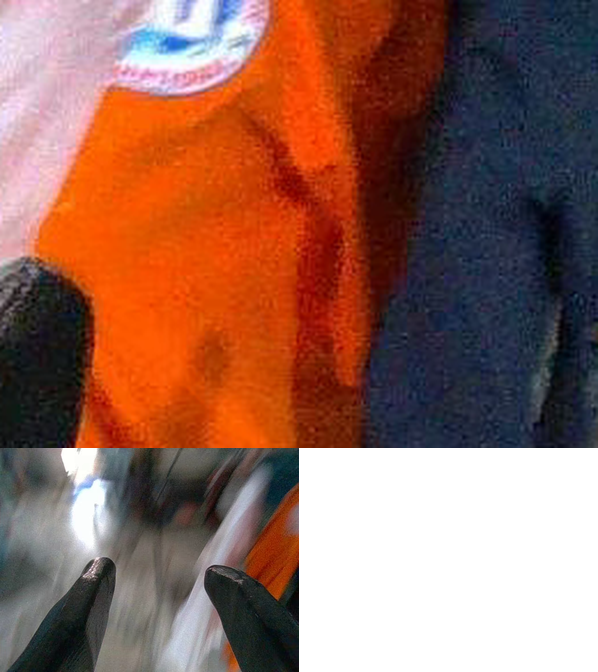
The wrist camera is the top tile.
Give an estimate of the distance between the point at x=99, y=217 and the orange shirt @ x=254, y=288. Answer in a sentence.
I'd say 63 mm.

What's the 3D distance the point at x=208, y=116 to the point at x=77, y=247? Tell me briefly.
Just about 64 mm.

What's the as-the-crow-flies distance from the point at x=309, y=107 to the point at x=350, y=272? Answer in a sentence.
It's about 62 mm.

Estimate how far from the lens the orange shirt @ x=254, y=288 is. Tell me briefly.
Somewhere near 334 mm.

